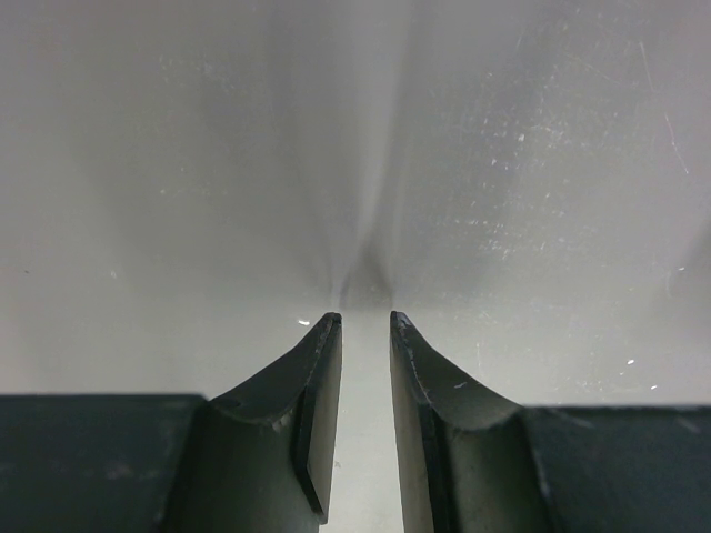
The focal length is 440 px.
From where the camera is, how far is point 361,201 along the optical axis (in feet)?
0.44

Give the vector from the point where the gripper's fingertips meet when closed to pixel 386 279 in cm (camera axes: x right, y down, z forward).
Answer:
(0.8, -1.5, 0.2)

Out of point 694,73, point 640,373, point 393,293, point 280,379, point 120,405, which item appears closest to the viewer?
point 120,405

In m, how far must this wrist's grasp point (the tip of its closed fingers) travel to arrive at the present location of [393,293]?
0.01

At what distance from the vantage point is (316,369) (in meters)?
0.09

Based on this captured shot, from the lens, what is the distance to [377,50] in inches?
4.32

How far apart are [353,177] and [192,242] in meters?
0.06

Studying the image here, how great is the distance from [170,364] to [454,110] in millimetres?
145

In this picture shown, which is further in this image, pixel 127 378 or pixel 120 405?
pixel 127 378

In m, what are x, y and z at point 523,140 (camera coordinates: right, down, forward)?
(0.046, -0.036, 0.122)

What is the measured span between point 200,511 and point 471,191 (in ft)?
0.38

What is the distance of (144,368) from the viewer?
17.8 centimetres

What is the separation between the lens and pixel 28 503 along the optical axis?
3.0 centimetres

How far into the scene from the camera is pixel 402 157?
0.413 feet

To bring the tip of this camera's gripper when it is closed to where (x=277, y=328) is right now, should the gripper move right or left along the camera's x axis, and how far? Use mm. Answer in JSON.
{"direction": "left", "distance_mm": 33}

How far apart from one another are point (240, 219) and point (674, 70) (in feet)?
0.42

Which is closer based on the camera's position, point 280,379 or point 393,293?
point 280,379

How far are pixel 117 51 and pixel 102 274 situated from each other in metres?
0.08

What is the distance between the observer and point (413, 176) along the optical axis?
129 millimetres

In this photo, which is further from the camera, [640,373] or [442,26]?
[640,373]

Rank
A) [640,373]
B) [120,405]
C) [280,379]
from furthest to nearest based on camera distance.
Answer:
[640,373] → [280,379] → [120,405]

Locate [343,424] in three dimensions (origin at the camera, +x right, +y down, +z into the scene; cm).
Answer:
(-0.8, 7.2, 19.8)

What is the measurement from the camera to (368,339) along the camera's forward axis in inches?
6.59

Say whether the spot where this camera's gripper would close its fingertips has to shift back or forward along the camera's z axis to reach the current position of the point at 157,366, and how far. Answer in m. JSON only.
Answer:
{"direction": "forward", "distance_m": 0.029}

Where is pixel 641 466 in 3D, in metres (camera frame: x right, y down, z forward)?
(0.020, 0.014, 0.030)

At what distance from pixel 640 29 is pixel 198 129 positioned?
118 millimetres

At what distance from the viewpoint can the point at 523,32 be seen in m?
0.11
